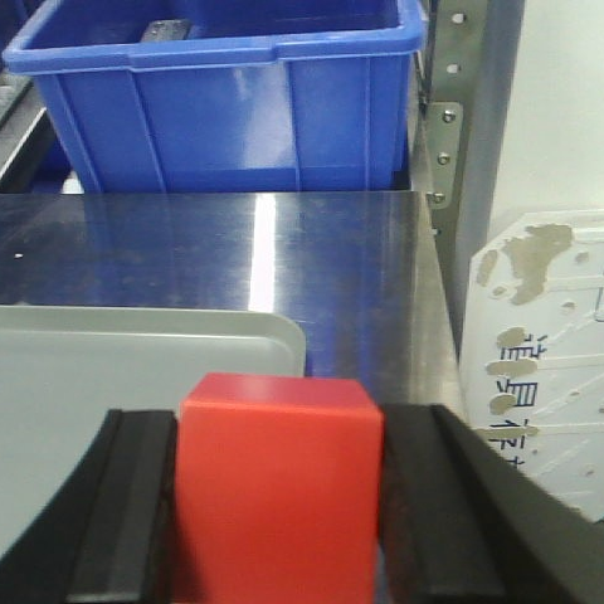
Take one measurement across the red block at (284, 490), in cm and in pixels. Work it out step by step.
Actual span ≈ 3.2 cm
Endpoints: (174, 488), (377, 492)
Apparent span = √((377 − 174)² + (492 − 488)²) = 203 px
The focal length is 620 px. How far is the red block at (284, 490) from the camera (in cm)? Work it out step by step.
Distance = focal length × actual span / apparent span = 620 × 3.2 / 203 = 9.8 cm
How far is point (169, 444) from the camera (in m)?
0.10
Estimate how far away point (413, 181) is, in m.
0.58
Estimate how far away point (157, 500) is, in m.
0.09
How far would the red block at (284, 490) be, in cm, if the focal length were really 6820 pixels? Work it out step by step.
Distance = focal length × actual span / apparent span = 6820 × 3.2 / 203 = 107.5 cm
